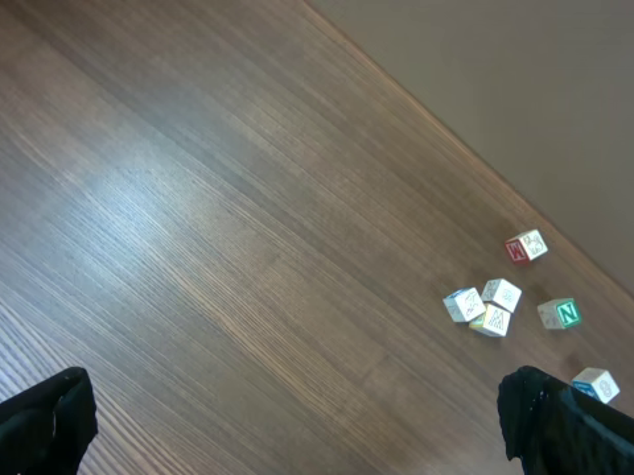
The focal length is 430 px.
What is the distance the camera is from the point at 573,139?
1.606ft

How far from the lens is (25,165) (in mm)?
444

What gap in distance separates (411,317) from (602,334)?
0.27m

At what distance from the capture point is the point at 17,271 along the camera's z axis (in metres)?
0.42

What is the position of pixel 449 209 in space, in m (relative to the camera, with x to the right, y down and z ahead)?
(0.169, -0.036, 0.551)

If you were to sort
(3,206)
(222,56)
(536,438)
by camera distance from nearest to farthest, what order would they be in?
(536,438) → (3,206) → (222,56)

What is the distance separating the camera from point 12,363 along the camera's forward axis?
401 millimetres

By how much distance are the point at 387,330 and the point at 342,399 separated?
0.301ft

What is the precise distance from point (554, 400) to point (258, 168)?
0.45 m

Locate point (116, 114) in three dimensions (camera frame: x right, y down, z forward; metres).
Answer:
(-0.228, -0.140, 0.480)

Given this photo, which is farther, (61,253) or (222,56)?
(222,56)

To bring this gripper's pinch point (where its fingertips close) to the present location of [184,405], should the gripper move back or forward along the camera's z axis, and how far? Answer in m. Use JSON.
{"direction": "forward", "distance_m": 0.334}

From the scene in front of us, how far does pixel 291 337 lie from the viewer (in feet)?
1.54

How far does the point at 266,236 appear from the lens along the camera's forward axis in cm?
48.7

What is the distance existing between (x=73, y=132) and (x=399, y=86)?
0.41 metres

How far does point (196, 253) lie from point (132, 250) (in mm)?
66

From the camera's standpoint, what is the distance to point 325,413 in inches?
18.08

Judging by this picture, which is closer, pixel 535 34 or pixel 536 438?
pixel 536 438

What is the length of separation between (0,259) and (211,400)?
25.7 centimetres

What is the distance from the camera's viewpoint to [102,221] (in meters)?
0.45

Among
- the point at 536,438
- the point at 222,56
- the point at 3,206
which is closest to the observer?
the point at 536,438

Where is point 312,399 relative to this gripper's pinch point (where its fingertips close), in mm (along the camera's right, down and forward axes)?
(-2, 140, 364)

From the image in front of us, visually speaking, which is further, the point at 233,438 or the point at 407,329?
the point at 407,329

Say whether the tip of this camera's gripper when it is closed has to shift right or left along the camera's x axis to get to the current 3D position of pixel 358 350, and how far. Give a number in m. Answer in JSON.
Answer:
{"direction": "right", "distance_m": 0.050}

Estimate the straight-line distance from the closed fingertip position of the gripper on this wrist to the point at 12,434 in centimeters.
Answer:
5.4

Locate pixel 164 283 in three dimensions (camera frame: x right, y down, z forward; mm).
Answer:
(-162, 48, 451)

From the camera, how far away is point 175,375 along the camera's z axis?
0.43 meters
